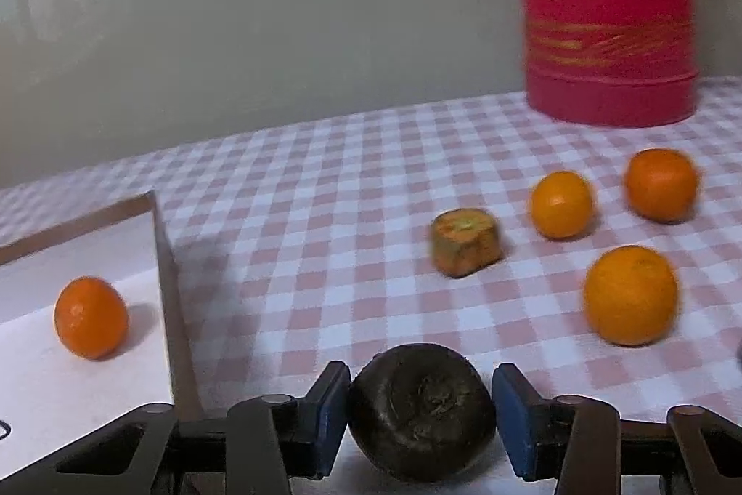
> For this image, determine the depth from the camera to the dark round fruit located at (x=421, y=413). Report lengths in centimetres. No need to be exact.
I'd say 13 centimetres.
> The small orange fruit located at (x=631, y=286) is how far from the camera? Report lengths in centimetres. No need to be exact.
The camera is 18 centimetres from the small orange fruit located at (x=631, y=286).
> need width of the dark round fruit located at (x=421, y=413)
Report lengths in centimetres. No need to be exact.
Around 4 centimetres, I'd say.
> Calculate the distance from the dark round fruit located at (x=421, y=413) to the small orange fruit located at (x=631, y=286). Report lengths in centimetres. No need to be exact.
Around 9 centimetres.
